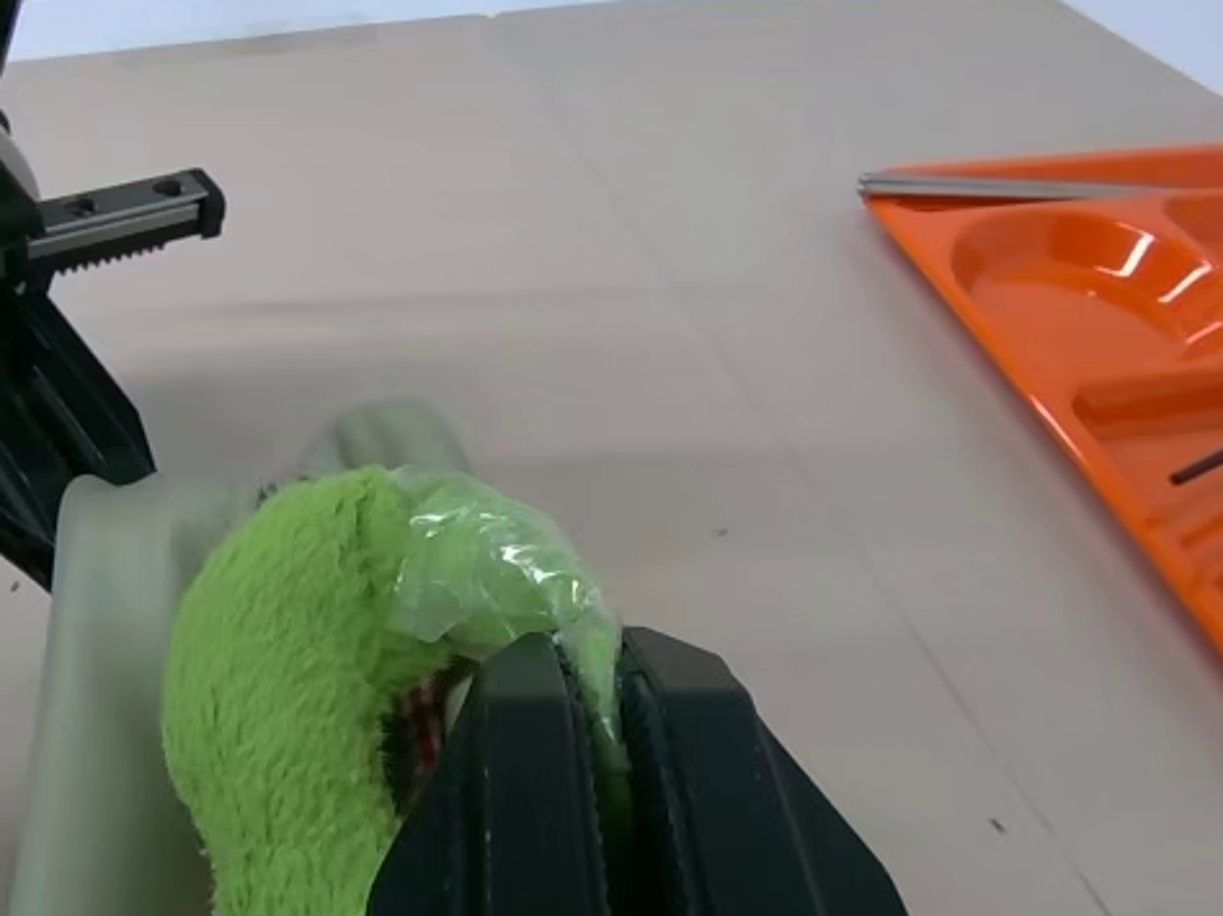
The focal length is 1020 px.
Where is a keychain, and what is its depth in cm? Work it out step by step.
Position in the image: (295, 718)
Endpoints: (215, 899), (543, 514)
Span in the image = sqrt((543 - 215)**2 + (899 - 514)**2) = 506 px
Physical span ~ 5.1 cm
Depth = focal length * physical span / span in the image = 1020 * 5.1 / 506 = 10.3 cm
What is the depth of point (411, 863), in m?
0.068
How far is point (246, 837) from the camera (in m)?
0.094
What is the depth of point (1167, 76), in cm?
57.8
